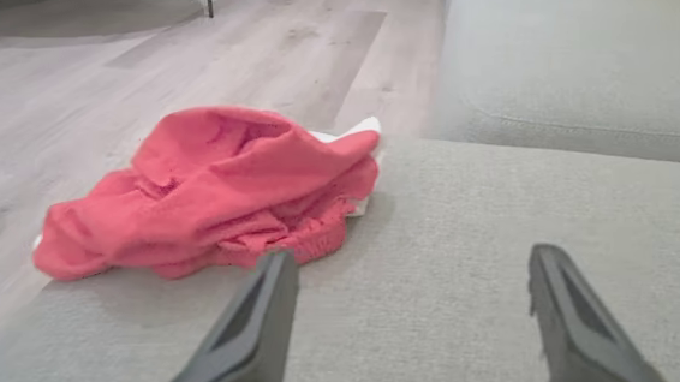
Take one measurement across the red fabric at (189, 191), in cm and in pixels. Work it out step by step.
Real span ≈ 17.4 cm
Endpoints: (89, 193), (371, 190)
Apparent span = √((371 - 89)² + (193 - 190)²) = 282 px
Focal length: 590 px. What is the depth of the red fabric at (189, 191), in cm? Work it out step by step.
Distance from the camera = focal length × real span / apparent span = 590 × 17.4 / 282 = 36.4 cm
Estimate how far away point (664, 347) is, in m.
0.302
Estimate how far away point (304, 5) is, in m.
2.457
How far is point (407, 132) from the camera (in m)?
1.443
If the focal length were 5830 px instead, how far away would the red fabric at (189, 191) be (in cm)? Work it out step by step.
Distance from the camera = focal length × real span / apparent span = 5830 × 17.4 / 282 = 359.7 cm
